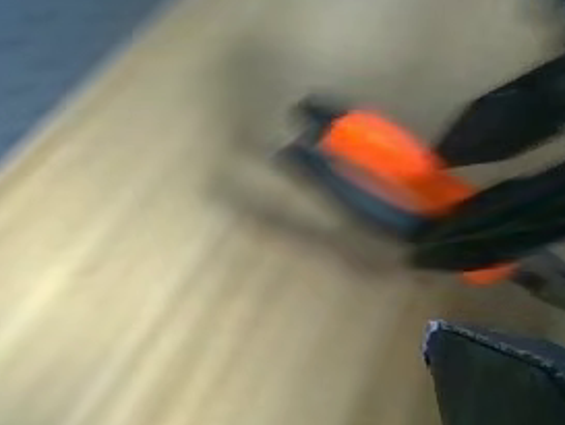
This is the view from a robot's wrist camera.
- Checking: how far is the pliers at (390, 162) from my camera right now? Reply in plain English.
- About 33.5 centimetres from the camera.
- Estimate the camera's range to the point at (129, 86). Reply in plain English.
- About 41.2 centimetres from the camera.
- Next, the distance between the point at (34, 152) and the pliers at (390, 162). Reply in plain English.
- They're about 15.8 centimetres apart.
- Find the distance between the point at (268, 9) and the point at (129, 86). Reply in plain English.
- About 10.8 centimetres apart.
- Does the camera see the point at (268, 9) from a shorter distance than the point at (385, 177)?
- no
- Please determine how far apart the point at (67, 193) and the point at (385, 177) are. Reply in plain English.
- About 13.5 centimetres.
